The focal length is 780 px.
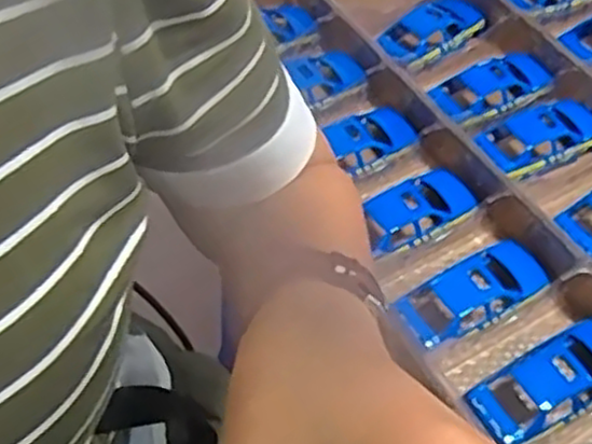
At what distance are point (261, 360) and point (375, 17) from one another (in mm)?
610

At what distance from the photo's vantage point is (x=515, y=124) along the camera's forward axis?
661 mm

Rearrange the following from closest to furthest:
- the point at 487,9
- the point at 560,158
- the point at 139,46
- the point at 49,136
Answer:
1. the point at 49,136
2. the point at 139,46
3. the point at 560,158
4. the point at 487,9

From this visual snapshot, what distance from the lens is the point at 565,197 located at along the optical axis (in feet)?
2.214

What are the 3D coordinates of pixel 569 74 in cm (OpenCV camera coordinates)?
(24.7, -13.3, 70.9)

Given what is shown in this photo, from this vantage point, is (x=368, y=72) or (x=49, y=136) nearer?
(x=49, y=136)

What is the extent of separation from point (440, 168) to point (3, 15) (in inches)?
18.51

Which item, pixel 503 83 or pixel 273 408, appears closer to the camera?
pixel 273 408

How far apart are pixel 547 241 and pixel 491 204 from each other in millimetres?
53

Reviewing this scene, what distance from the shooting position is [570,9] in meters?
0.807

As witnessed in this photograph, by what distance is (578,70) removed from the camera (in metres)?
0.702

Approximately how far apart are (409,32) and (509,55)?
0.098m

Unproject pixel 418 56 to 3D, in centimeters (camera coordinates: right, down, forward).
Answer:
(11.3, -15.2, 71.7)

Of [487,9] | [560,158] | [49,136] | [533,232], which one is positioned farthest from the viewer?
[487,9]

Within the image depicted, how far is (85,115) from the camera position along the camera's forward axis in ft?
0.842

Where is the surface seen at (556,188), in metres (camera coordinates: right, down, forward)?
(0.224, -0.029, 0.678)

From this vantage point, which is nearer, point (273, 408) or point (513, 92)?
point (273, 408)

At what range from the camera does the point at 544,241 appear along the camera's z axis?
59.4cm

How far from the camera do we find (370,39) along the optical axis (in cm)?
70.6

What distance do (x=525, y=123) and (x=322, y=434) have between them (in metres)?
0.548

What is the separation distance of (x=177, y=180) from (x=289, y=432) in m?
0.188

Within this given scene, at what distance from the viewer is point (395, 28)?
76.5cm

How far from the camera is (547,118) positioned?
2.218 ft
